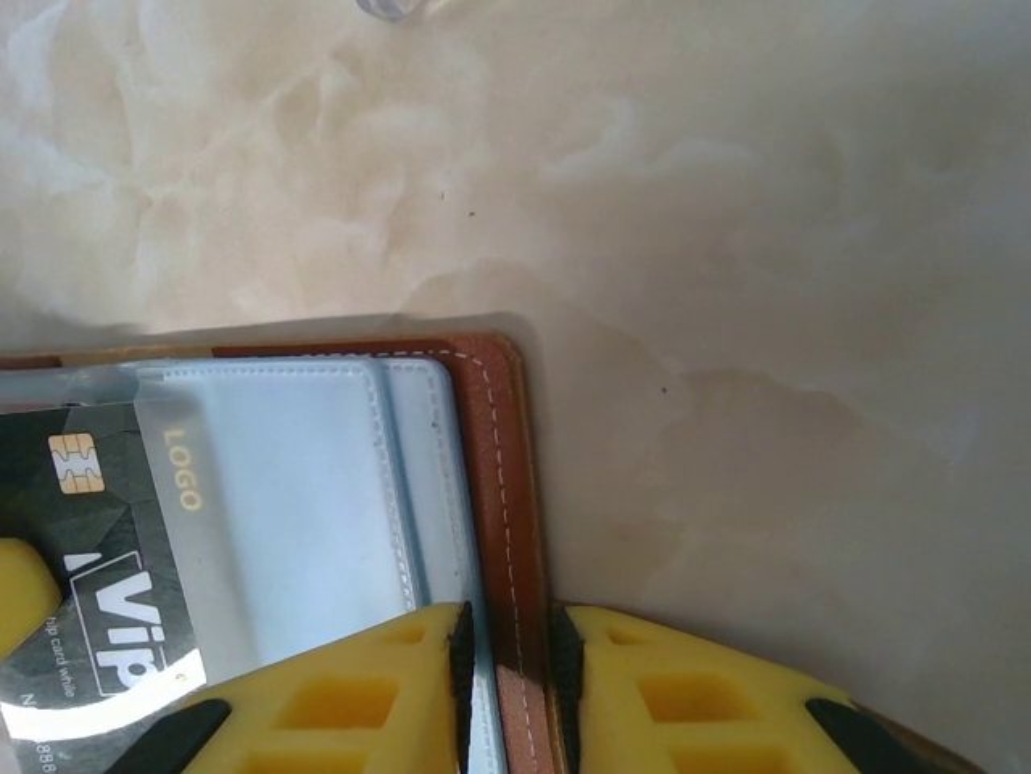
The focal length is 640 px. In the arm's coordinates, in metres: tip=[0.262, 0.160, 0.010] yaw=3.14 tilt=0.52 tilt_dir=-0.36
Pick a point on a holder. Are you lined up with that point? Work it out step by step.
Holder: at (498, 436)
Going straight down, the gripper lands at: (520, 633)
Gap right in the picture ~ -0.004 m
Gap up in the picture ~ 0.030 m
Picture right, in the arm's axes = (cos(yaw), sin(yaw)) = (cos(3.14), sin(3.14)) = (-1.000, 0.002)
Picture up, in the arm's axes = (-sin(yaw), cos(yaw)) = (-0.002, -1.000)
Move = gap right * picture right + gap up * picture up = -0.004 * (-1.000, 0.002) + 0.030 * (-0.002, -1.000) = (0.004, -0.030) m
Goal = tip + move = (0.262, 0.160) + (0.004, -0.030) = (0.266, 0.130) m
Length of the move = sqrt(0.004**2 + (-0.030)**2) = 0.030 m
Lined up (within 0.02 m)? 0.030 >= 0.02, so no
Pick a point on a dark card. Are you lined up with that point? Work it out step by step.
Dark card: at (73, 532)
Going straight down, the gripper lands at: (520, 633)
Gap right in the picture ~ -0.088 m
Gap up in the picture ~ 0.002 m
Picture right, in the arm's axes = (cos(yaw), sin(yaw)) = (cos(3.14), sin(3.14)) = (-1.000, 0.002)
Picture up, in the arm's axes = (-sin(yaw), cos(yaw)) = (-0.002, -1.000)
Move = gap right * picture right + gap up * picture up = -0.088 * (-1.000, 0.002) + 0.002 * (-0.002, -1.000) = (0.088, -0.002) m
Goal = tip + move = (0.262, 0.160) + (0.088, -0.002) = (0.350, 0.158) m
Length of the move = sqrt(0.088**2 + (-0.002)**2) = 0.088 m
Lined up (within 0.02 m)? 0.088 >= 0.02, so no
